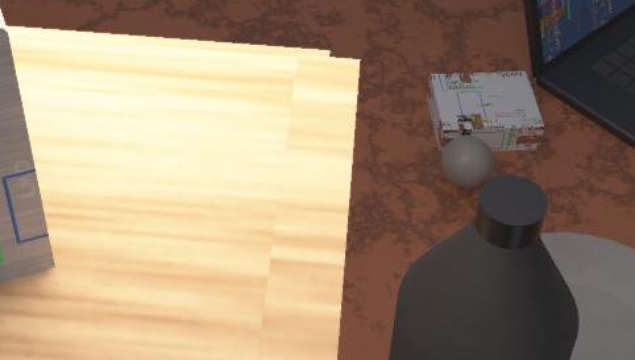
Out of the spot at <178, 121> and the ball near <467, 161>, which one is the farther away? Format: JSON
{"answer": "ball near <467, 161>"}

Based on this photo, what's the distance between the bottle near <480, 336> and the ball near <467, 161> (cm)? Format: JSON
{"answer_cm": 39.1}

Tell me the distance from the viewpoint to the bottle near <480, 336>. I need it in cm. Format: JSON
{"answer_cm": 52.0}

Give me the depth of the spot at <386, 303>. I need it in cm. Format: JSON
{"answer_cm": 84.6}

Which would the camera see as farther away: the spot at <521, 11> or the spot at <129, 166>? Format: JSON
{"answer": "spot at <521, 11>"}

